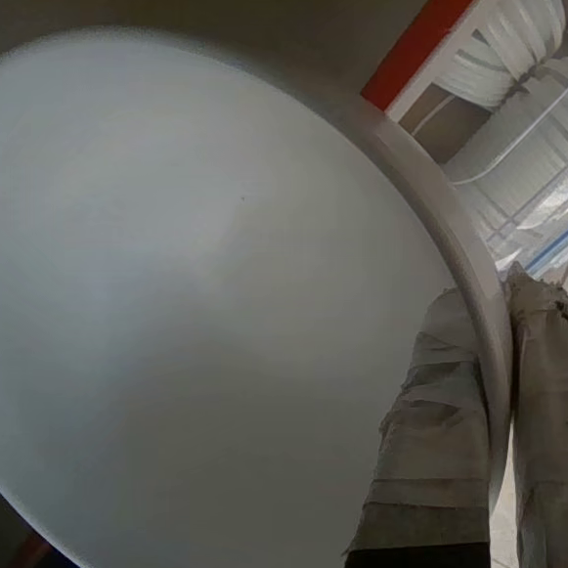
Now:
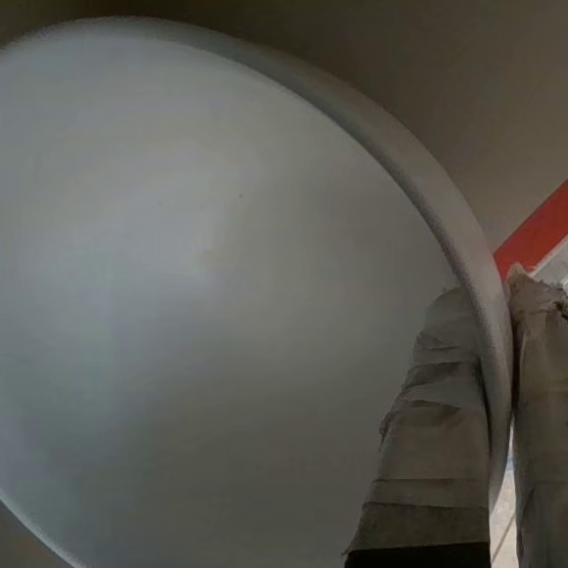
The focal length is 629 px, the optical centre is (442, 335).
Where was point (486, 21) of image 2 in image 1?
out of view
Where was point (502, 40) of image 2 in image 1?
out of view
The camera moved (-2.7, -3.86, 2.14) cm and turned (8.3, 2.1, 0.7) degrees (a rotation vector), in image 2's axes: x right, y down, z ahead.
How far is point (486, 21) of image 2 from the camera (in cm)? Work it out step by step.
Match in image 1: out of view, so can't triangulate
Estimated depth ≈ 13.5 cm
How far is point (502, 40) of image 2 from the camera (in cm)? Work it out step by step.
Match in image 1: out of view, so can't triangulate
Estimated depth ≈ 13.6 cm
